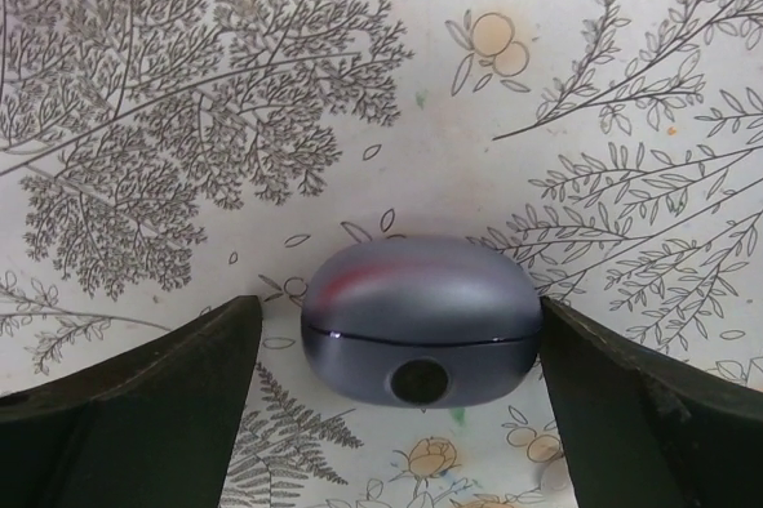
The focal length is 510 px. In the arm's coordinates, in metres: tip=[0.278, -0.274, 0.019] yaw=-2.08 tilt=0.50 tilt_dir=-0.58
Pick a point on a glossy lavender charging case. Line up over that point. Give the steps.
Glossy lavender charging case: at (417, 321)
Spot straight below the gripper: (398, 309)
Gap right in the image ≈ 0.004 m
Gap up in the image ≈ 0.011 m, ignoring height (the point only appears below the landing spot because of the viewpoint)
Image right, in the arm's axes = (cos(yaw), sin(yaw)) = (cos(-2.08), sin(-2.08)) = (-0.487, -0.873)
Image up, in the arm's axes = (-sin(yaw), cos(yaw)) = (0.873, -0.487)
Move = gap right * image right + gap up * image up = 0.004 * (-0.487, -0.873) + 0.011 * (0.873, -0.487) = (0.008, -0.009) m
Target = tip + move = (0.278, -0.274) + (0.008, -0.009) = (0.286, -0.283) m
Length of the move = sqrt(0.008^2 + (-0.009)^2) = 0.012 m
Lined up already (within 0.02 m)? 0.012 < 0.02, so yes
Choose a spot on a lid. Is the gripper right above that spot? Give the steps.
Lid: at (415, 289)
Spot straight below the gripper: (398, 309)
Gap right in the image ≈ 0.003 m
Gap up in the image ≈ 0.019 m
Image right, in the arm's axes = (cos(yaw), sin(yaw)) = (cos(-2.08), sin(-2.08)) = (-0.487, -0.873)
Image up, in the arm's axes = (-sin(yaw), cos(yaw)) = (0.873, -0.487)
Move = gap right * image right + gap up * image up = 0.003 * (-0.487, -0.873) + 0.019 * (0.873, -0.487) = (0.015, -0.012) m
Target = tip + move = (0.278, -0.274) + (0.015, -0.012) = (0.293, -0.286) m
Length of the move = sqrt(0.015^2 + (-0.012)^2) = 0.019 m
Lined up (within 0.02 m)? 0.019 < 0.02, so yes
